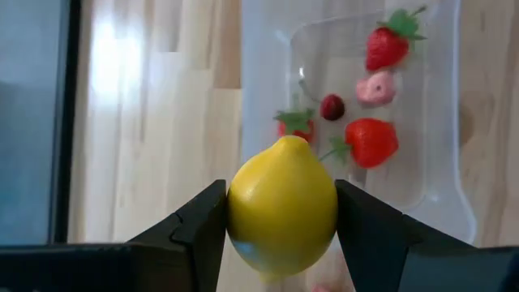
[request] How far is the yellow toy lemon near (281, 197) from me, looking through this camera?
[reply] Depth: 86 mm.
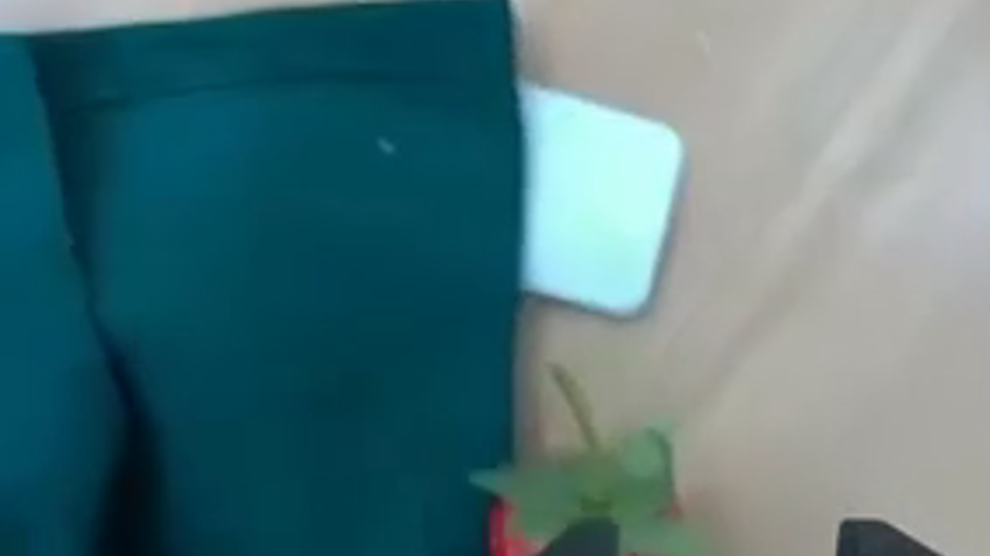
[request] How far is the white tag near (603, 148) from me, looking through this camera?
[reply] Depth: 205 mm.
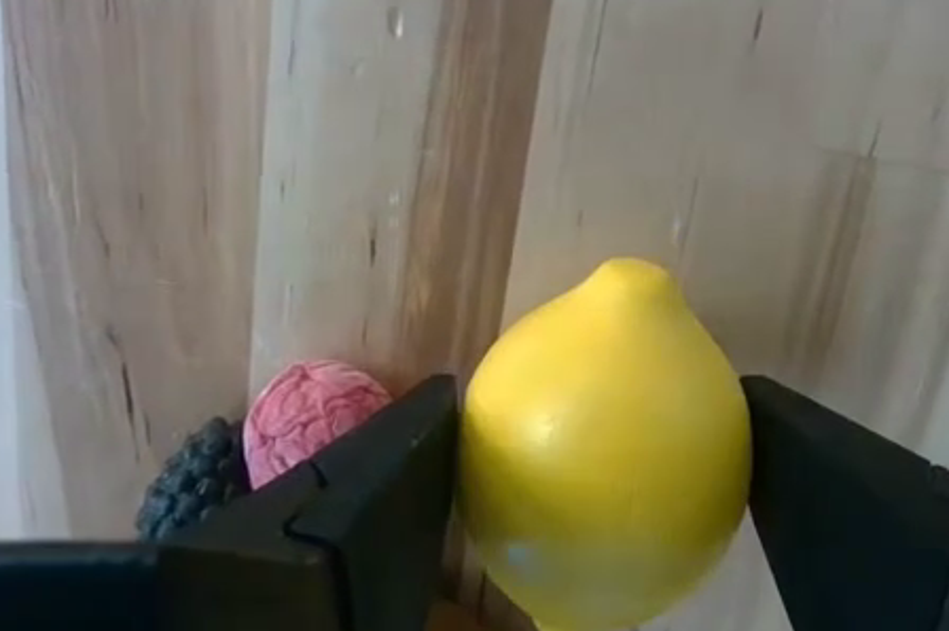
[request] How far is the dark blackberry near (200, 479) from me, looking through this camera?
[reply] Depth: 117 mm.
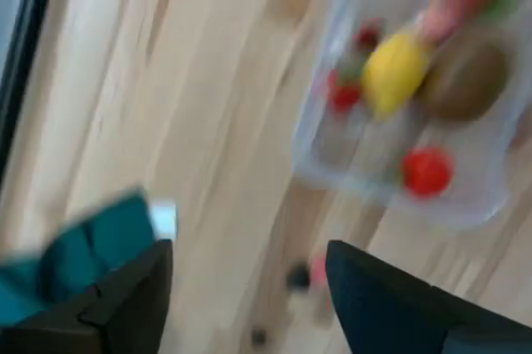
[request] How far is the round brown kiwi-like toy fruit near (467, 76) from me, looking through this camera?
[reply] Depth: 251 mm.
